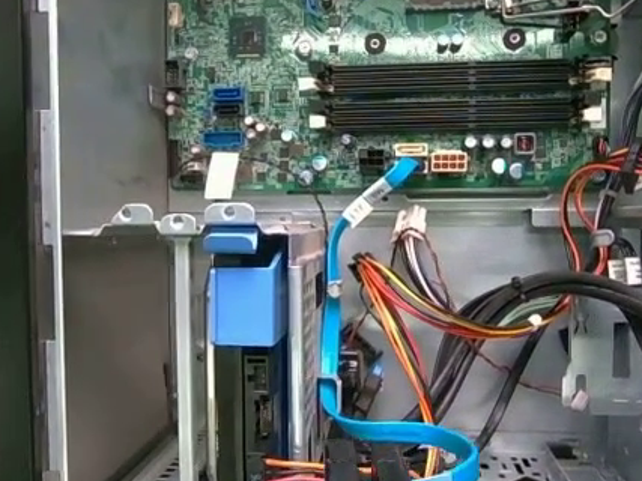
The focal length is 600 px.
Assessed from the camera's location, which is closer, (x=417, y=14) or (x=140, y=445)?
(x=140, y=445)

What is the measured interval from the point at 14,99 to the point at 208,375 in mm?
112

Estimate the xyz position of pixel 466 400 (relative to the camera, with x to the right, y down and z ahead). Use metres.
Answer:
(0.085, 0.093, 0.345)

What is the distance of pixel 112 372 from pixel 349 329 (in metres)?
0.134

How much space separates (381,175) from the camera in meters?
0.331

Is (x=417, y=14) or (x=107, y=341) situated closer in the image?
(x=107, y=341)

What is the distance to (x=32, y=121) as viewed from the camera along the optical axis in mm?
195

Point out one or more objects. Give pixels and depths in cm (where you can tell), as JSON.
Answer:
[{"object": "disk", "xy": [251, 396], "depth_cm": 20.7}, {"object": "blue flat cable", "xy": [333, 322]}]

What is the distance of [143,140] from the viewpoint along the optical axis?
0.321 meters

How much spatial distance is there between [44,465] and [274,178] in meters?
0.191

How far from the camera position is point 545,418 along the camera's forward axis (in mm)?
342

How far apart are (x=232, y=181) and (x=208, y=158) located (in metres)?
0.069

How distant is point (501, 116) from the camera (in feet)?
1.040

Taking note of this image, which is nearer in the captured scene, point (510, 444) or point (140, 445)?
point (140, 445)

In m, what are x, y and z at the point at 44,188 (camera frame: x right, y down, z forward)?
(-0.092, -0.017, 0.198)

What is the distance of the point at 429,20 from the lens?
12.84 inches

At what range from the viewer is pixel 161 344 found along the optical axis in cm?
34.7

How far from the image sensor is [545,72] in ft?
1.033
